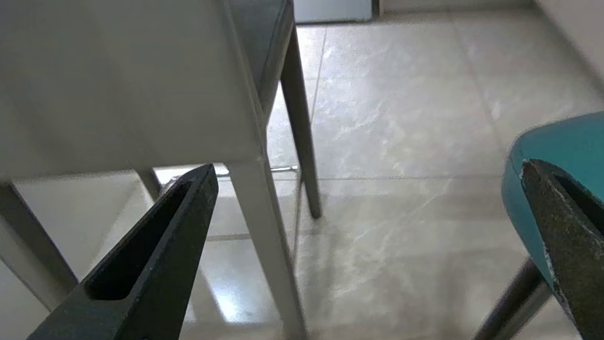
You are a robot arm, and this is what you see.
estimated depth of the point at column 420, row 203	1042 millimeters.
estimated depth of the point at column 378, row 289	869 millimeters.
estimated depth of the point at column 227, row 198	1154 millimeters.
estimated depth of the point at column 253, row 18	618 millimeters.
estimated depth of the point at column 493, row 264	868 millimeters.
